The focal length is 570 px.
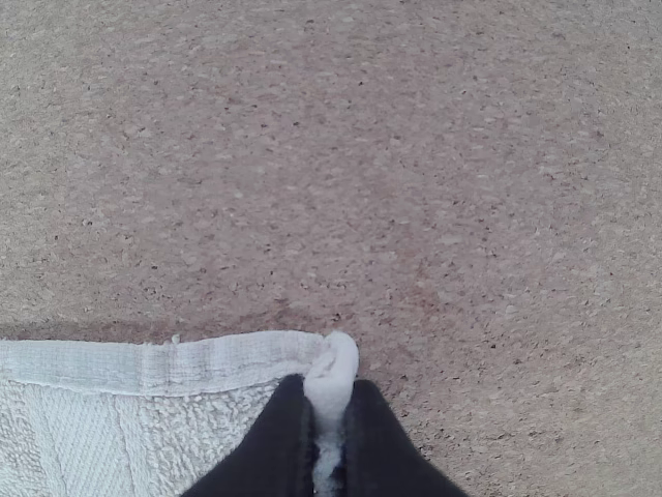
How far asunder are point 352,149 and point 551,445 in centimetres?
7.3

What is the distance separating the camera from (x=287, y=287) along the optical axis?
0.105 m

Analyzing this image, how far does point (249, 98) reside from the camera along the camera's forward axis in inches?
4.07

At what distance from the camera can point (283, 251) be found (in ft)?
0.343

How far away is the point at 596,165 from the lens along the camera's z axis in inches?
4.12

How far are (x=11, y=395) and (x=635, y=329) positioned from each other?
137 millimetres

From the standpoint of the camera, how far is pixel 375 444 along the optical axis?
0.066 meters

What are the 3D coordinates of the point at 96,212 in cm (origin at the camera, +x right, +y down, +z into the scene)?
(-4.8, -1.0, 10.4)

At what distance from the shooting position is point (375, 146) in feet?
0.341

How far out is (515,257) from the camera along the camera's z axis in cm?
10.5

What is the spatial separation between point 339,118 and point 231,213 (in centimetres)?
2.7

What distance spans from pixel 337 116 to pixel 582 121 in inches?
1.98

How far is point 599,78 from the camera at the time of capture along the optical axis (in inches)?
4.08

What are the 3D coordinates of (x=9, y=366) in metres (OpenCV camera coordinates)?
(-0.071, 0.023, 0.102)

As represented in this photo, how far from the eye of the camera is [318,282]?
10.5 centimetres

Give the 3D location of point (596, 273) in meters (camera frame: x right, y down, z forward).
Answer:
(0.053, 0.003, 0.106)

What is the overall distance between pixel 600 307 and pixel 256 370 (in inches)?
2.76

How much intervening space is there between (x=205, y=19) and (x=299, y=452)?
8.4 cm
